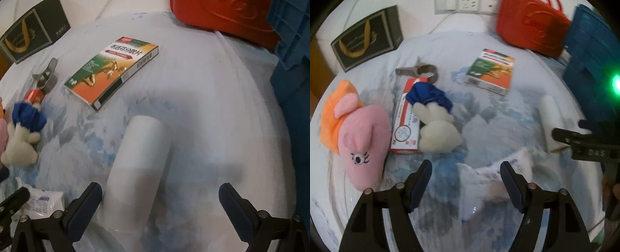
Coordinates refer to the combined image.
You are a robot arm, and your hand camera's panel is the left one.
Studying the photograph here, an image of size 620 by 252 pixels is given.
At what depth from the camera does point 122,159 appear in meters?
0.112

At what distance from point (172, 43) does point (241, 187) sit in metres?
0.253

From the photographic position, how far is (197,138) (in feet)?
0.490

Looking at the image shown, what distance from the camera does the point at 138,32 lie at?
0.261 metres

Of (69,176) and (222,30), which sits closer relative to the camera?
(69,176)

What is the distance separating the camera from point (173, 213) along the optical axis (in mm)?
118

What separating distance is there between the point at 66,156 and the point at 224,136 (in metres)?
0.194

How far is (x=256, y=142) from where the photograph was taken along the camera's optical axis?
0.463 ft

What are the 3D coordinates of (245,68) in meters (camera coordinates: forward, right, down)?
(0.197, 0.156, -0.105)

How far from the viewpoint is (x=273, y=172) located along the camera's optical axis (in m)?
0.123

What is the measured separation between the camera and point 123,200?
0.318ft

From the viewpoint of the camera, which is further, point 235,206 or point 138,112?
point 138,112

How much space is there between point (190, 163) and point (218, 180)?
1.38 inches

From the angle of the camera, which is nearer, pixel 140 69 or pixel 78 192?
pixel 78 192

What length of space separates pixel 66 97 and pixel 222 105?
0.230 metres

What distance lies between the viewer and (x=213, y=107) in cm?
16.5

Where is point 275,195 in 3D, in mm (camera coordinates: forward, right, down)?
(109, 148, 79)
